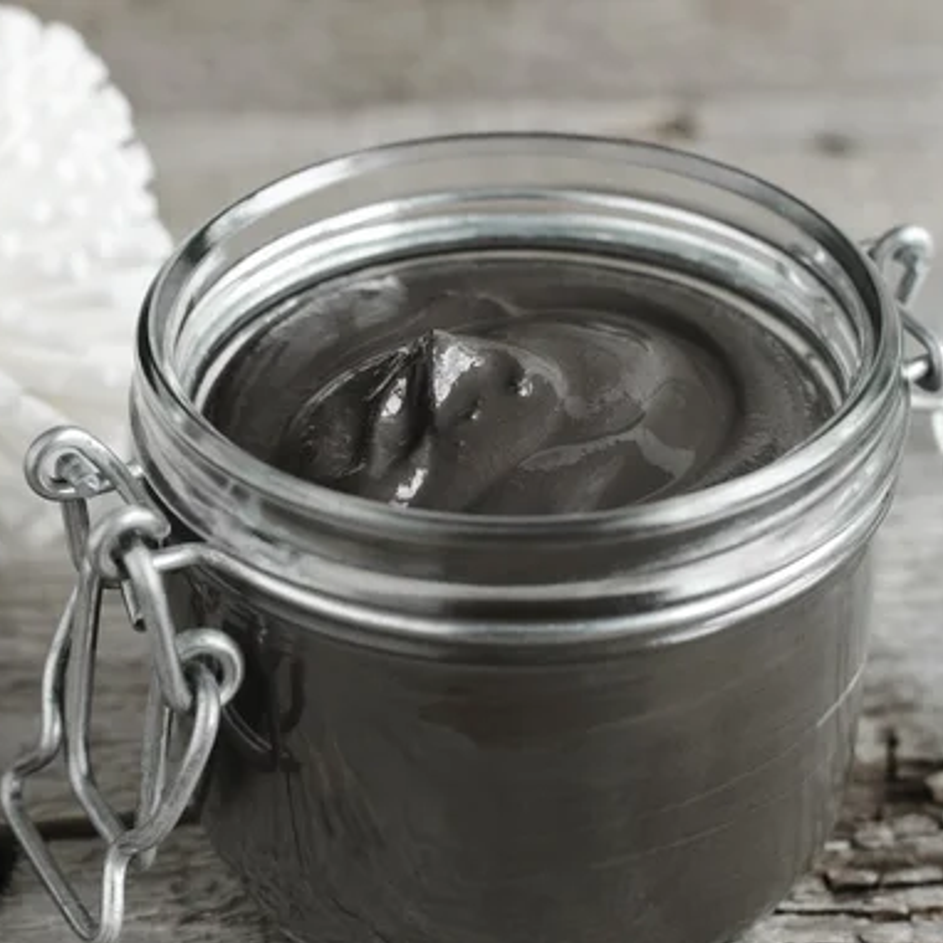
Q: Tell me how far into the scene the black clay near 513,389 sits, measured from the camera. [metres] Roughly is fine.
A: 0.37 metres
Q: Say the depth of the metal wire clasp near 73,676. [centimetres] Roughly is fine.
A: 38 centimetres
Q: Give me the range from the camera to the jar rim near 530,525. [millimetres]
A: 340 millimetres
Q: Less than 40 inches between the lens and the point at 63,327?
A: yes
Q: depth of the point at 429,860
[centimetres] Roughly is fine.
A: 37 centimetres
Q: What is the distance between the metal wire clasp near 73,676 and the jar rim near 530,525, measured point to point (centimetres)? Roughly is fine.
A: 6 centimetres
